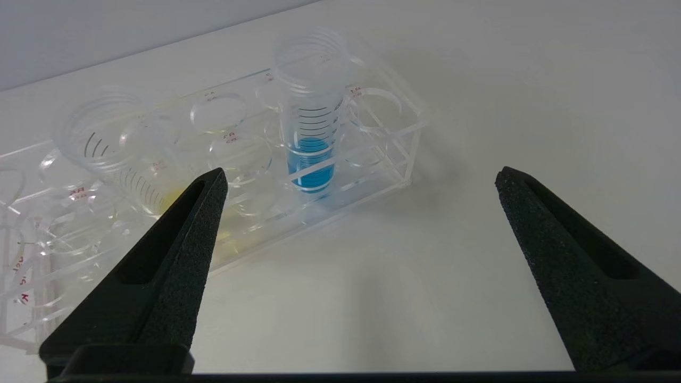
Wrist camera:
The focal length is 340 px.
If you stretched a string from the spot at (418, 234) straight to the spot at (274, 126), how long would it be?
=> About 0.147 meters.
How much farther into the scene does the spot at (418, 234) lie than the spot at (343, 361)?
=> About 0.043 meters.
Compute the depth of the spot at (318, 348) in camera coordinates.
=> About 0.190 meters.
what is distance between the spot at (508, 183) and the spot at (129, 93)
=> About 0.328 meters.
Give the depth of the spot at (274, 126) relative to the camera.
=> About 0.287 meters.
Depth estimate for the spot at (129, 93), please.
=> About 0.311 meters.
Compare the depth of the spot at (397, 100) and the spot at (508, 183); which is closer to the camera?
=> The spot at (508, 183).
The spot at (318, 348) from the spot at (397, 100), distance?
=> About 0.210 meters.
